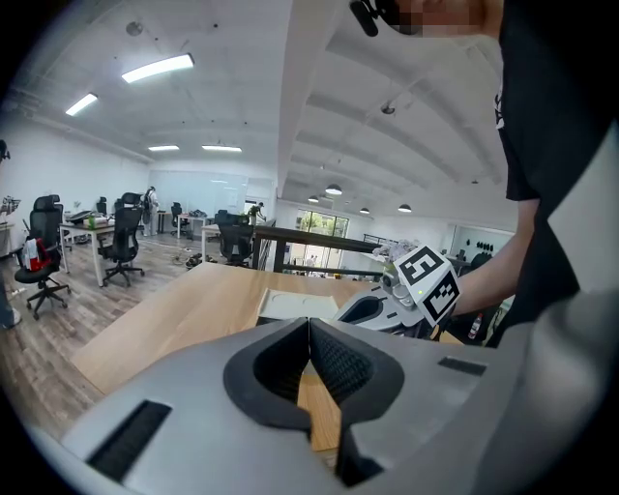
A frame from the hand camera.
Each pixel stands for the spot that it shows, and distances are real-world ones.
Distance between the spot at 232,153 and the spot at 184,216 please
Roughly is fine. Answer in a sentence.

The straight-line distance between the spot at 232,153 and the spot at 184,216 is 2.6 m.

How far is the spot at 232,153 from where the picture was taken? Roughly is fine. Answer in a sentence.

As far as I can tell, the spot at 232,153 is 4.1 m from the camera.

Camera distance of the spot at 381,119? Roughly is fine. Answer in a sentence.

The distance between the camera and the spot at 381,119 comes out to 2.5 m.

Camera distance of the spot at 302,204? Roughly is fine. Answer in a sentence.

The distance between the camera and the spot at 302,204 comes out to 6.3 m.

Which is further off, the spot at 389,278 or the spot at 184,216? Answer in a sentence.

Of the two, the spot at 389,278 and the spot at 184,216, the farther is the spot at 184,216.

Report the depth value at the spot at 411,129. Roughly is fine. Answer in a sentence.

The spot at 411,129 appears at a camera distance of 2.4 m.

